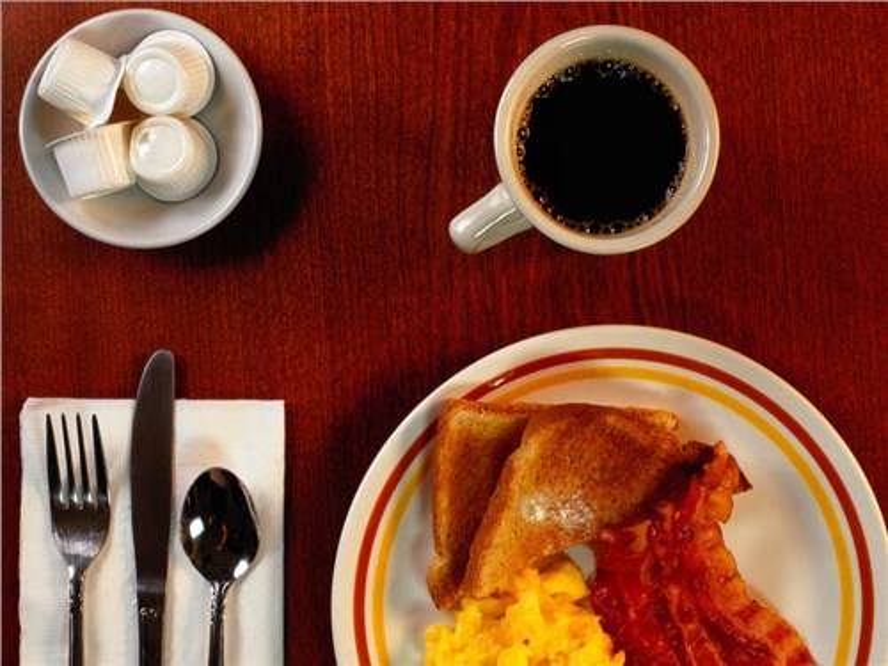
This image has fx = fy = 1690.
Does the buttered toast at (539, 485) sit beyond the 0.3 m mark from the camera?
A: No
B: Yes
B
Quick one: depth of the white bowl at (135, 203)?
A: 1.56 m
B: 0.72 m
B
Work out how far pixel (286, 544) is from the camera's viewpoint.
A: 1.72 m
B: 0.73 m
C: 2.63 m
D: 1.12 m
B
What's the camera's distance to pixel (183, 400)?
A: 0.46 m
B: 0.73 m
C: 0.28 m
B
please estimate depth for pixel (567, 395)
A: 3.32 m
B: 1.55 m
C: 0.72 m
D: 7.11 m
C
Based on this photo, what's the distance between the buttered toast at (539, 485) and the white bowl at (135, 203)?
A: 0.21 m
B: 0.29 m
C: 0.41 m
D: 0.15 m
A
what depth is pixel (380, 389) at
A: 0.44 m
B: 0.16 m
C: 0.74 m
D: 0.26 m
C
